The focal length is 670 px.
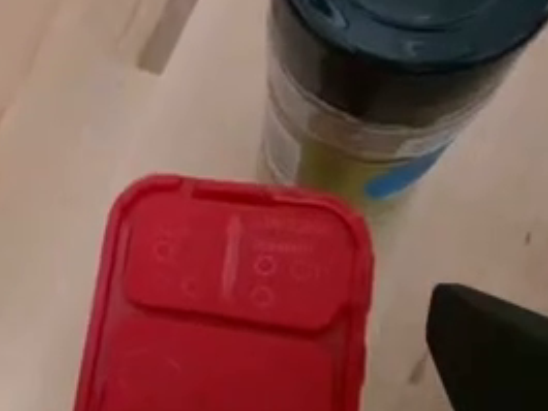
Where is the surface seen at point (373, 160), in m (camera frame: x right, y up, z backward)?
(0.018, 0.009, -0.138)

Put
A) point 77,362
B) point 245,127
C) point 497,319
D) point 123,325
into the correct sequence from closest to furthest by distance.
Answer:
point 497,319 → point 123,325 → point 77,362 → point 245,127

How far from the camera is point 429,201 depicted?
0.213 meters

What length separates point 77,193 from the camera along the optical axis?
8.19 inches

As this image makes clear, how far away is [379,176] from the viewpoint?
5.82 inches

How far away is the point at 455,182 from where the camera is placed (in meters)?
0.215

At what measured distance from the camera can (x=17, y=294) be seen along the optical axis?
0.652ft

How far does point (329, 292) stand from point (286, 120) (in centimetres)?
3.9

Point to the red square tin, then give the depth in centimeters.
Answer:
(218, 370), 11.8 centimeters

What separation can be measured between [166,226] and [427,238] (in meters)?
0.108

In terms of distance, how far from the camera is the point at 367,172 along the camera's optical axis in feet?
0.474

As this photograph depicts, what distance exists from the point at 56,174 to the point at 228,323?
0.372 feet

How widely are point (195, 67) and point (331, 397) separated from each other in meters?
0.135

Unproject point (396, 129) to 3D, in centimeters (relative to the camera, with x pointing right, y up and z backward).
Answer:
(2.0, 1.3, -12.5)

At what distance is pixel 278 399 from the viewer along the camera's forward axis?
117 mm

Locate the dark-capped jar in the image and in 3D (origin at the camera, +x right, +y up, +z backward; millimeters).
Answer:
(414,5), at (21, 31, -110)

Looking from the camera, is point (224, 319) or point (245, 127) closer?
point (224, 319)

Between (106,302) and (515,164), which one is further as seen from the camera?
(515,164)

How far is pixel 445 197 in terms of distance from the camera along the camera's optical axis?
21.4 cm
